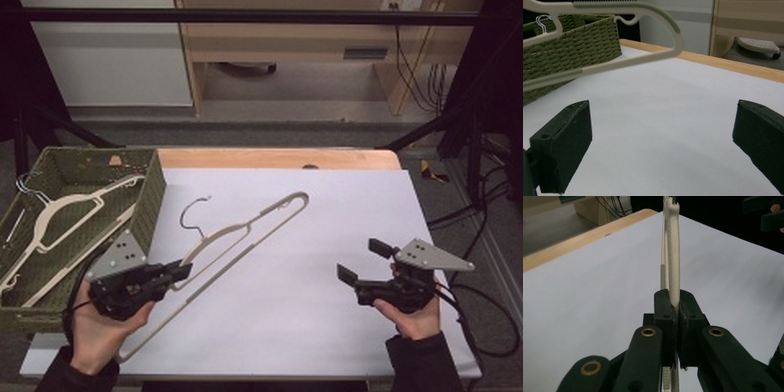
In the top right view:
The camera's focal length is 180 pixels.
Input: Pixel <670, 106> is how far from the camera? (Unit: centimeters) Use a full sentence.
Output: Pixel <670, 106> lies at roughly 35.2 cm from the camera.
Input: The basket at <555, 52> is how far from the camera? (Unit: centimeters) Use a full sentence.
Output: The basket at <555, 52> lies at roughly 41.3 cm from the camera.
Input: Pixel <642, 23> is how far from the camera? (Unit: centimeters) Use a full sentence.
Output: Pixel <642, 23> lies at roughly 166.0 cm from the camera.
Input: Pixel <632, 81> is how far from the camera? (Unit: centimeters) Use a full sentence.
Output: Pixel <632, 81> lies at roughly 44.0 cm from the camera.
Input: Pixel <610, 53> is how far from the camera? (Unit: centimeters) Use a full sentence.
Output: Pixel <610, 53> lies at roughly 53.8 cm from the camera.
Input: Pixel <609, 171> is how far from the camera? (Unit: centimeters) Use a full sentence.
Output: Pixel <609, 171> lies at roughly 25.0 cm from the camera.
